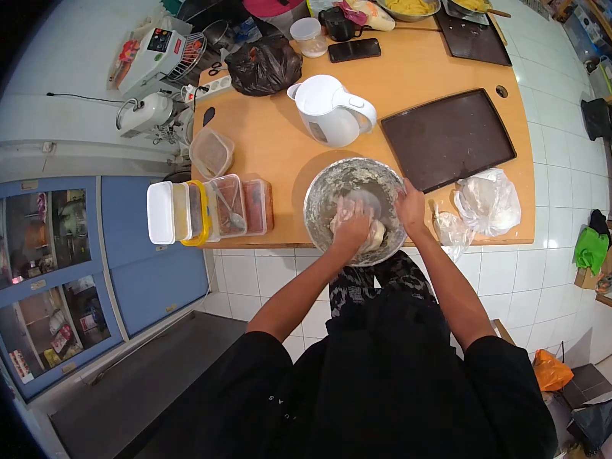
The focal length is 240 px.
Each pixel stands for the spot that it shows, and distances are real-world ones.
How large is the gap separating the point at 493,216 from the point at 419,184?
23.1cm

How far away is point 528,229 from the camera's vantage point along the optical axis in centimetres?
48.5

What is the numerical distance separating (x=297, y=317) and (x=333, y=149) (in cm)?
47.3

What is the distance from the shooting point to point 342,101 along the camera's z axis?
423 mm

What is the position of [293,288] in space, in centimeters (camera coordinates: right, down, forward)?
(-2.6, 11.7, 45.8)

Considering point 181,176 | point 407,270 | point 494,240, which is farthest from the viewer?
point 181,176

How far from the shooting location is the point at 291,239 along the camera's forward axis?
71.0 cm

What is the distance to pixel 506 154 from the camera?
487 mm

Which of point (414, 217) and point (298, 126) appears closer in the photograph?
point (414, 217)

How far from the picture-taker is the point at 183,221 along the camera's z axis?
0.57 metres

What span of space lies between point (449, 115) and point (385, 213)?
36.5cm

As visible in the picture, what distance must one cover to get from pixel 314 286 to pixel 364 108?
0.38 metres

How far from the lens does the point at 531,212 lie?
1.555 ft

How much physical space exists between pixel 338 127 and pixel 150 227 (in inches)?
22.43

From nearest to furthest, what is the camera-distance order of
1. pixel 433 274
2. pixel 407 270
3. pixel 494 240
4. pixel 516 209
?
pixel 433 274 < pixel 516 209 < pixel 494 240 < pixel 407 270

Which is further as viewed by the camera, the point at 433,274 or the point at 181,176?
the point at 181,176

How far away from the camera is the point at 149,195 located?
20.16 inches

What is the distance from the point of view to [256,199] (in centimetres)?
69.4

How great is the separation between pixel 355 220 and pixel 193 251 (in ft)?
4.32

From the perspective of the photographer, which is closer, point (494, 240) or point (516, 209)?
point (516, 209)

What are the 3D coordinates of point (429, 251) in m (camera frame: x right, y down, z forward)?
(0.243, 0.043, 0.417)

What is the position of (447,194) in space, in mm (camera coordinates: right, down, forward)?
(388, -100, 564)

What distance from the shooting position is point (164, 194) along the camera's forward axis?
50.0 centimetres
